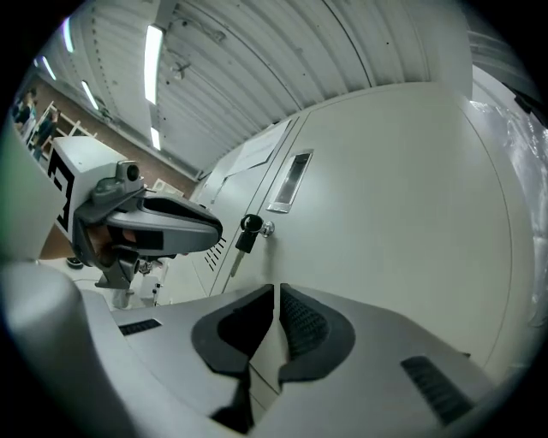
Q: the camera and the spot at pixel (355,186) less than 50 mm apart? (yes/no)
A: No
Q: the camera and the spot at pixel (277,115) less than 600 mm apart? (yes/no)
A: No
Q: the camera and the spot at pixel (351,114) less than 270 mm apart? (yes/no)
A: Yes
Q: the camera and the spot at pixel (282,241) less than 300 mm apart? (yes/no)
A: Yes
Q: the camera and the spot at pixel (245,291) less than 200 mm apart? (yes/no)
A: Yes
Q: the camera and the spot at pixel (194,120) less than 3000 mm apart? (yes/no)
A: Yes
